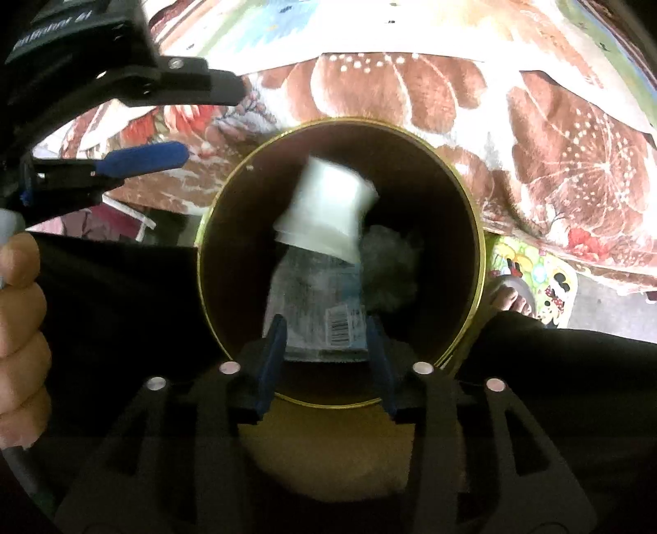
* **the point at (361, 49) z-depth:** 14.7 centimetres.
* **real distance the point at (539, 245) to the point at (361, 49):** 31.0 centimetres.
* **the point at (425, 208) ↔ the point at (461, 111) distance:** 11.2 centimetres.
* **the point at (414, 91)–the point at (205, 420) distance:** 22.1 centimetres.
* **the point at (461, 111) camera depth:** 14.9 centimetres.
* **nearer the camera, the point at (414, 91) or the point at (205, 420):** The point at (205, 420).
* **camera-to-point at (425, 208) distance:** 24.3 centimetres.
